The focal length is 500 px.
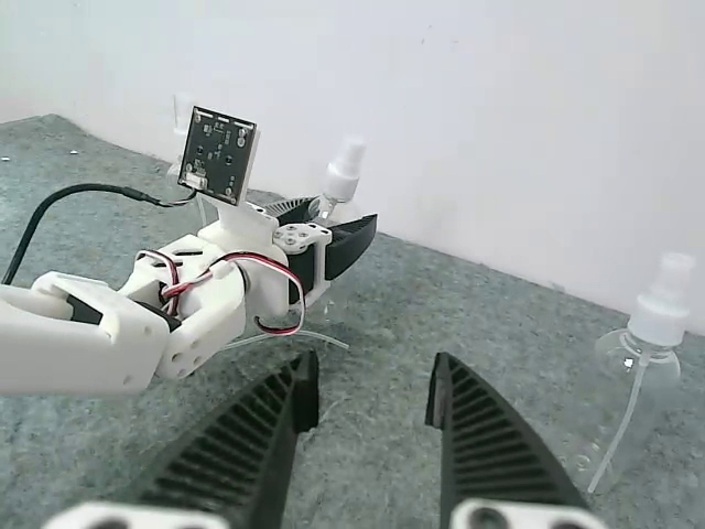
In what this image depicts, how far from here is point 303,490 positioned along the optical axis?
0.246m

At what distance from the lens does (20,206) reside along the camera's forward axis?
43.4cm

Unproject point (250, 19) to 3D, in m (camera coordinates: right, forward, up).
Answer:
(-0.084, 0.431, 0.209)

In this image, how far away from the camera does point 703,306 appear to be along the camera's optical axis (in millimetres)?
366

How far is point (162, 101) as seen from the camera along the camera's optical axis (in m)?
0.518

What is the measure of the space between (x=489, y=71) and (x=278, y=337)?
241 millimetres

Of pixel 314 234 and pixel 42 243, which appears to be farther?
pixel 42 243

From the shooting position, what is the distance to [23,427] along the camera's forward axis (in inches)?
10.47

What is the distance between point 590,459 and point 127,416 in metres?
0.254

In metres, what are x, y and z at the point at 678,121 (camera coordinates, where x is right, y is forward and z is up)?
(0.212, 0.320, 0.090)

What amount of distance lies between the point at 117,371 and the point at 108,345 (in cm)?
1.3

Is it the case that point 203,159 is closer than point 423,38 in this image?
Yes

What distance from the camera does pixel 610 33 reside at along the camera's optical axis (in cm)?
31.4

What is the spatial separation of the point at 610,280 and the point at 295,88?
1.011 feet

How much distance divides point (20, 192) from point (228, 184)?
0.328 metres

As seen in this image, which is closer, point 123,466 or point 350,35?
point 123,466

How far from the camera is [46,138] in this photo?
1.784 ft

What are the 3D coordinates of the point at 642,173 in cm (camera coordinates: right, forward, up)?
(20.2, 34.4, 6.1)

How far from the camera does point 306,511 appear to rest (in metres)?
0.238

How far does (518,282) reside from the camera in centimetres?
40.2

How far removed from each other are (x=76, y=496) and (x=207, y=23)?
391 millimetres
